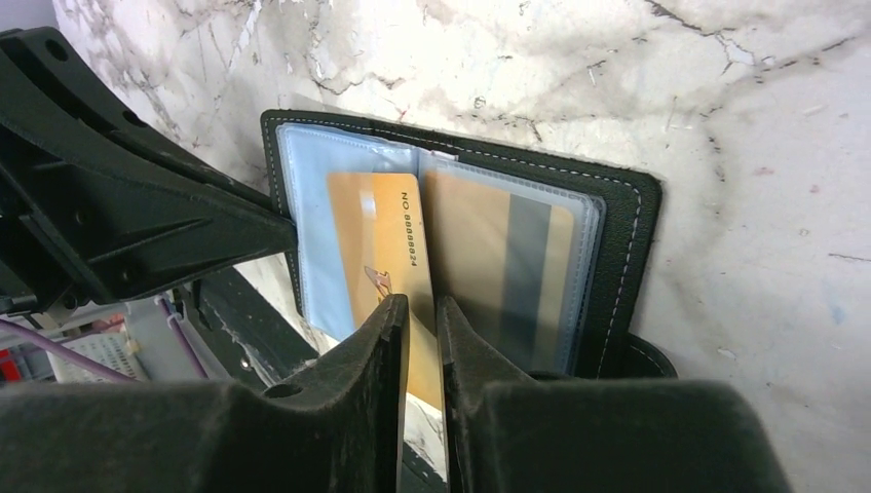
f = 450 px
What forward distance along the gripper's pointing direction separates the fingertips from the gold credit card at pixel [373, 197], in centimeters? 3.2 cm.
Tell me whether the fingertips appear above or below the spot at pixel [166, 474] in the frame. Above.
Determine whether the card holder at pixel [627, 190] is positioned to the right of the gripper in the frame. Yes.
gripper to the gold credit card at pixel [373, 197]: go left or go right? Left.
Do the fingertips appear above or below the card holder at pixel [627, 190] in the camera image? Below.
